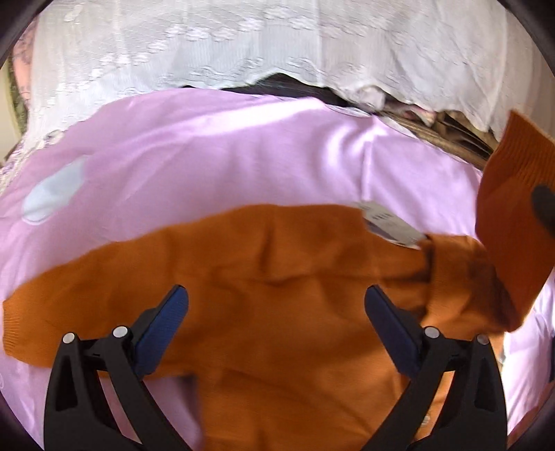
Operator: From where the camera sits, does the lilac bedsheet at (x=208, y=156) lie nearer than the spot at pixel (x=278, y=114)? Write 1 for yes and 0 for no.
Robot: 1
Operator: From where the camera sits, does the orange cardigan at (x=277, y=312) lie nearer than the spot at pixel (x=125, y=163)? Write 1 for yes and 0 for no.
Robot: 1
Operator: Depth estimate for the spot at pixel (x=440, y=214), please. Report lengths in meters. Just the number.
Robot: 0.224
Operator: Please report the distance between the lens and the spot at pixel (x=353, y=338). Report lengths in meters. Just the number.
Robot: 0.118
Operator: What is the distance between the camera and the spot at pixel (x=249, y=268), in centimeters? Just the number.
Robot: 15.2
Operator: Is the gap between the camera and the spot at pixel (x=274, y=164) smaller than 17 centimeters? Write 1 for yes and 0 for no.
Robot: 0
